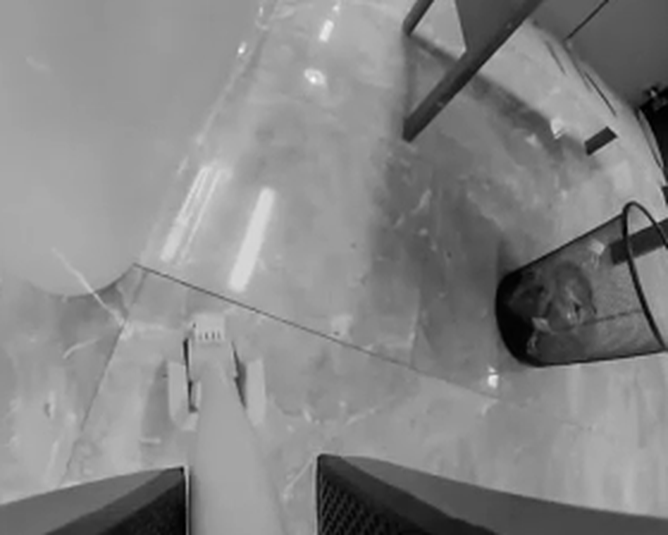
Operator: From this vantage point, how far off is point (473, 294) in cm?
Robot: About 64.3 cm
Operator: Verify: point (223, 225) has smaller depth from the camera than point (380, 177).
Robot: Yep
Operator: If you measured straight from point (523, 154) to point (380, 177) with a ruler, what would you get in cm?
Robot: About 50.2 cm
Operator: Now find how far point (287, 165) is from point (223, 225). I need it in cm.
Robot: About 15.3 cm
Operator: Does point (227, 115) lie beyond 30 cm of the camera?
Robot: Yep
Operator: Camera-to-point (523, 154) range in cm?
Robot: About 89.5 cm
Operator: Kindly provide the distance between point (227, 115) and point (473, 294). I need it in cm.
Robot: About 51.9 cm
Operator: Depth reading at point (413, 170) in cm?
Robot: About 68.1 cm
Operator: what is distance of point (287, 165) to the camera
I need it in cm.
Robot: About 55.9 cm
